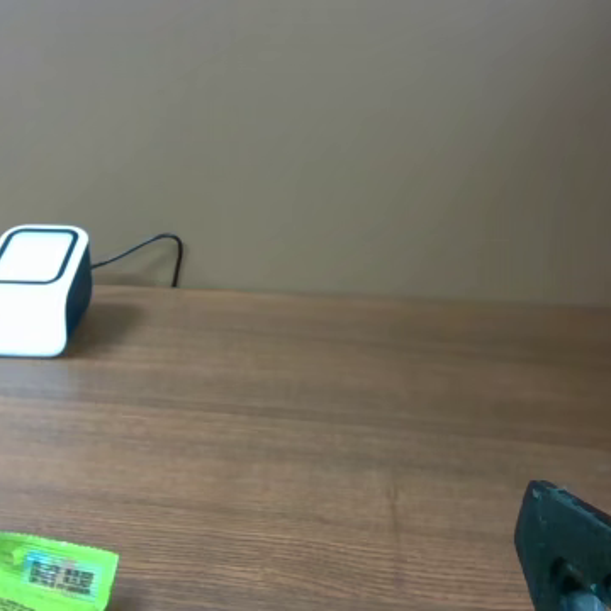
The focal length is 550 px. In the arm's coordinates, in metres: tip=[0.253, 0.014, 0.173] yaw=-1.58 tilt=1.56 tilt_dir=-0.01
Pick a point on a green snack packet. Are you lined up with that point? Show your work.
Green snack packet: pixel (41, 574)
Where the gripper would land if lowered vertically: below the image
Gap right in the image ≈ -0.101 m
Gap up in the image ≈ 0.114 m
Image right, in the arm's axes = (cos(yaw), sin(yaw)) = (cos(-1.58), sin(-1.58)) = (-0.009, -1.000)
Image up, in the arm's axes = (-sin(yaw), cos(yaw)) = (1.000, -0.009)
Move = gap right × image right + gap up × image up = -0.101 × (-0.009, -1.000) + 0.114 × (1.000, -0.009) = (0.115, 0.100) m
Target = tip + move = (0.253, 0.014) + (0.115, 0.100) = (0.368, 0.114) m
Distance to move = √(0.115² + 0.100²) = 0.152 m
Lined up (within 0.02 m)? 0.152 ≥ 0.02, so no
